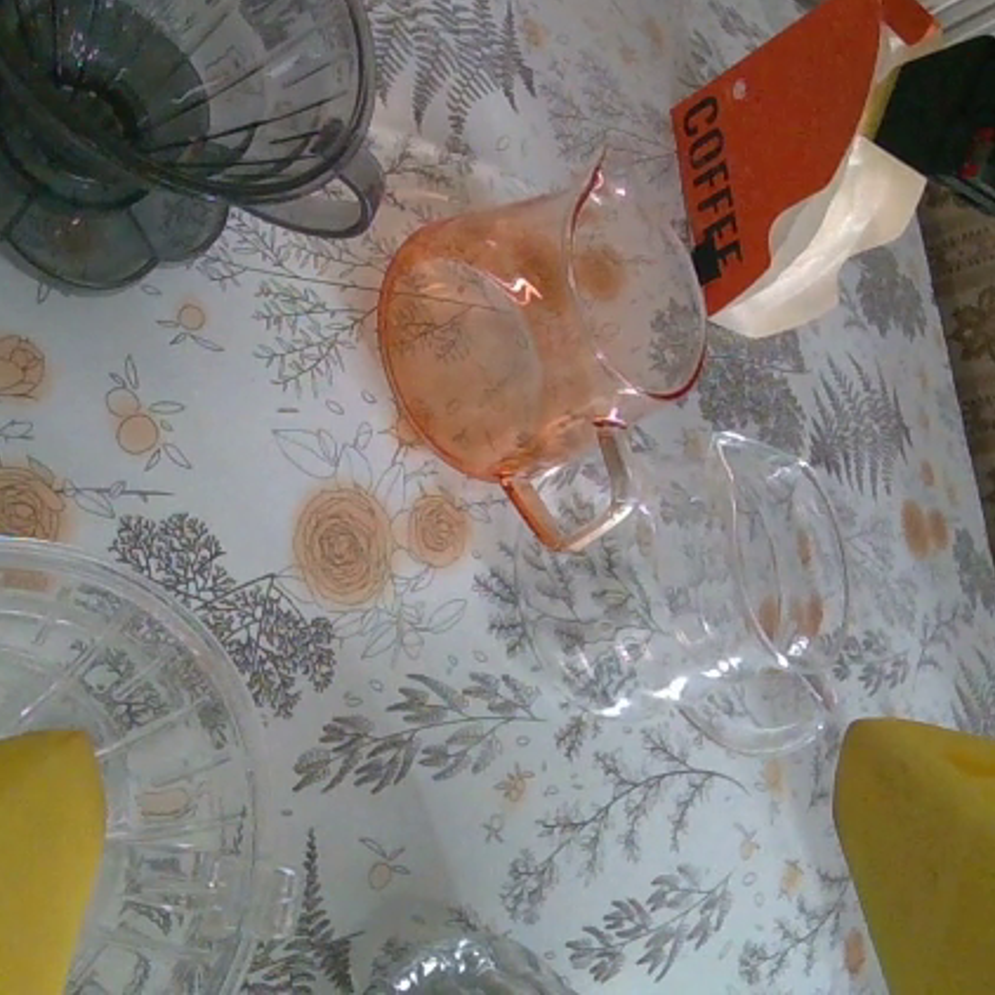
Query: In a depth image where larger numbers mean farther from the camera, which would have the larger value, the filter pack @ (779,142) or the grey dripper @ (137,29)?
Result: The filter pack.
Query: If the filter pack @ (779,142) is dragged toward the grey dripper @ (137,29), which side of the filter pack @ (779,142) leads, left or right?
Result: Left.
Query: Would you be wrong to say the filter pack @ (779,142) is in neither the centre nor the right of the picture?
Result: Yes.
